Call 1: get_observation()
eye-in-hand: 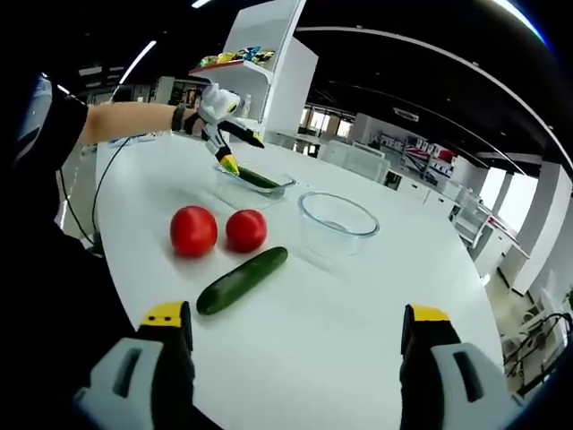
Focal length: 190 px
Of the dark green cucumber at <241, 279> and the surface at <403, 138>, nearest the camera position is the dark green cucumber at <241, 279>.
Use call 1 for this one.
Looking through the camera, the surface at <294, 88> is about 281.1 cm away.
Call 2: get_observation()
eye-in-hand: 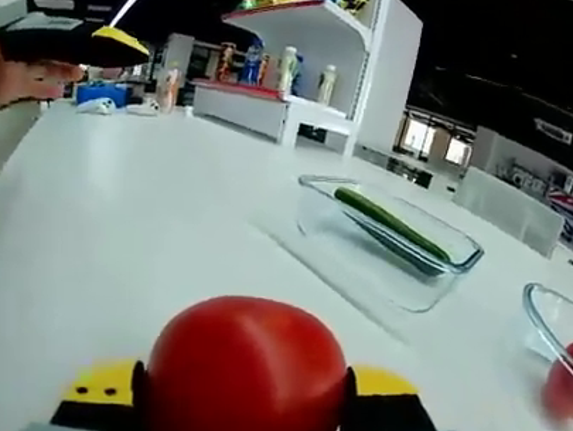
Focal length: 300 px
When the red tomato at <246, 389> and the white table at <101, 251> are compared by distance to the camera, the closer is the red tomato.
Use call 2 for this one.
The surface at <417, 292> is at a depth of 26.9 cm.
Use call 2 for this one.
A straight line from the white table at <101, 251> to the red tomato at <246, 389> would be 18.0 cm long.
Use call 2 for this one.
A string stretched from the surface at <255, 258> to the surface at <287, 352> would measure 17.7 cm.
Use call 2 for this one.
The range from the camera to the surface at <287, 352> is 7.7 cm.
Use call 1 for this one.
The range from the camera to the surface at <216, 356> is 13.6 cm.
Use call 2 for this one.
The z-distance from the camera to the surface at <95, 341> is 12.1 cm.
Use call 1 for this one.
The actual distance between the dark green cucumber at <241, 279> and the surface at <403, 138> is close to 747.5 cm.
